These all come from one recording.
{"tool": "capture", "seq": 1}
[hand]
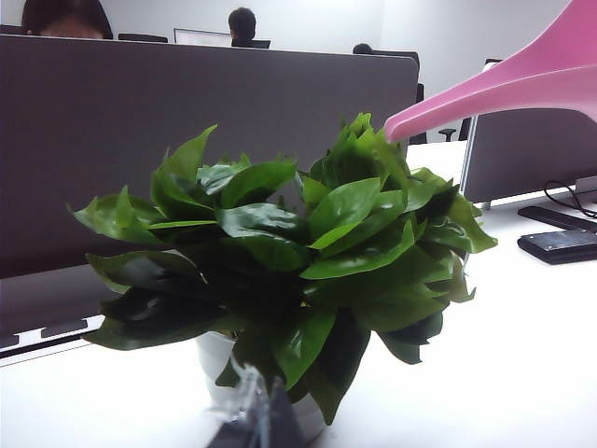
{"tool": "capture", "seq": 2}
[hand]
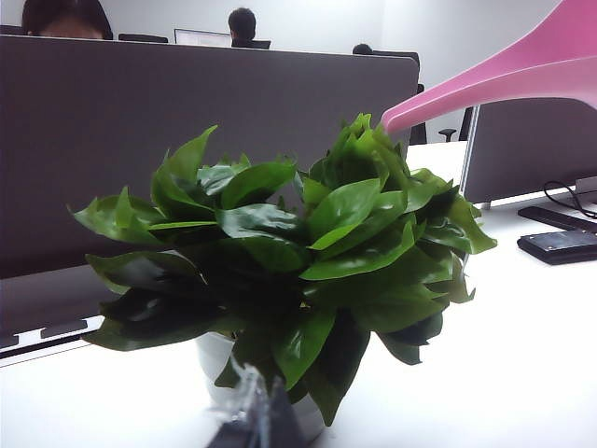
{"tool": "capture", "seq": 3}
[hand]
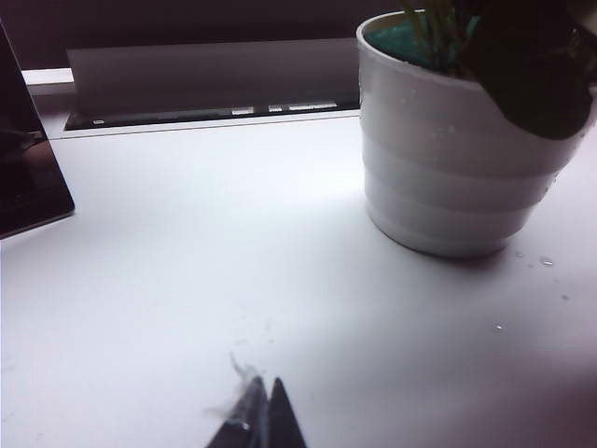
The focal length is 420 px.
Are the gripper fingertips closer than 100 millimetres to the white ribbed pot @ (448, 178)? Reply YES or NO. NO
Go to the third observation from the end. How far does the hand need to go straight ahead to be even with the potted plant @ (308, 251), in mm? Roughly 146 millimetres ahead of the tips.
